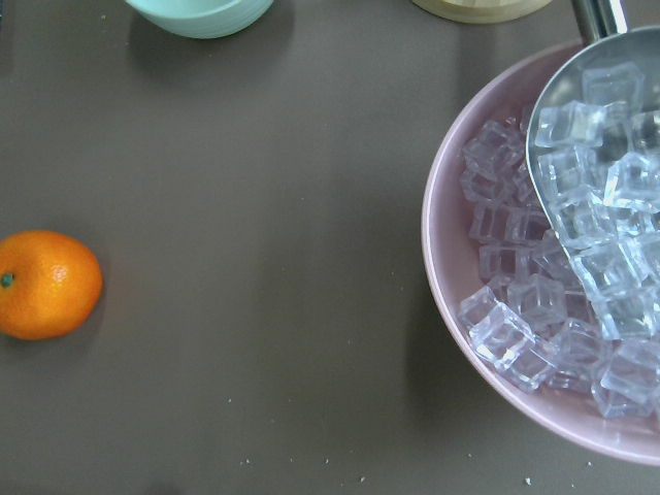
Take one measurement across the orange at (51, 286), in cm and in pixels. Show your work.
True span ≈ 6.9 cm
Edge pixels: (51, 231), (51, 336)
Span in the image = 336 - 231 = 105 px
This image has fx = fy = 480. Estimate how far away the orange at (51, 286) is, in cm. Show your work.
Distance from the camera = focal length * true span / span in the image = 480 * 6.9 / 105 = 31.5 cm
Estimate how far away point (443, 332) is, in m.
0.311
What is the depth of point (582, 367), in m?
0.241
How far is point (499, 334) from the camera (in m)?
0.240
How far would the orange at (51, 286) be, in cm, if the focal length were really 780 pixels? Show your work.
Distance from the camera = focal length * true span / span in the image = 780 * 6.9 / 105 = 51.3 cm
